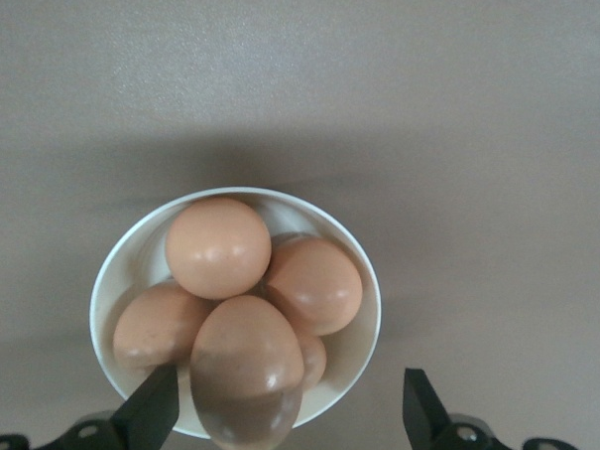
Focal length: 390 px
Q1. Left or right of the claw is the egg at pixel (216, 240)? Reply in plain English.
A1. With the gripper as reference, the egg at pixel (216, 240) sits to the left.

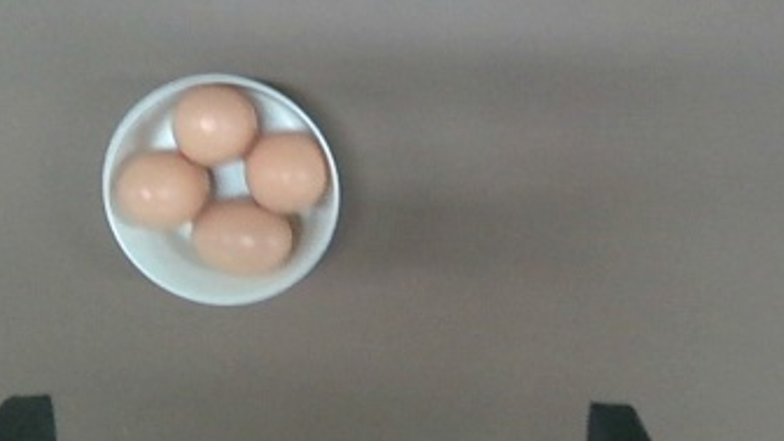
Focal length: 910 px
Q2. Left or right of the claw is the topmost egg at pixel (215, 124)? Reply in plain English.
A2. With the gripper as reference, the topmost egg at pixel (215, 124) sits to the left.

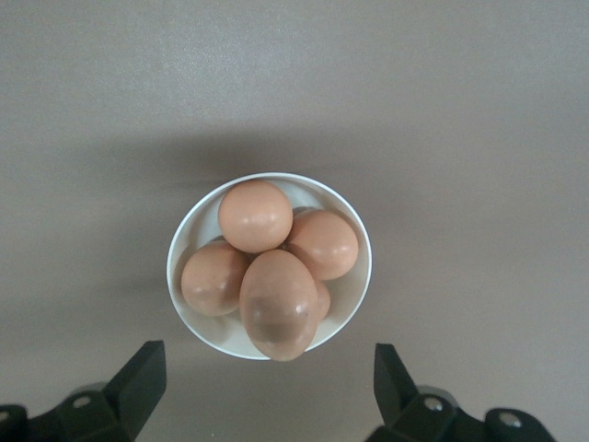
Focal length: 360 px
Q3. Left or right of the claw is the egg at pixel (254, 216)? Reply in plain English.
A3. With the gripper as reference, the egg at pixel (254, 216) sits to the left.

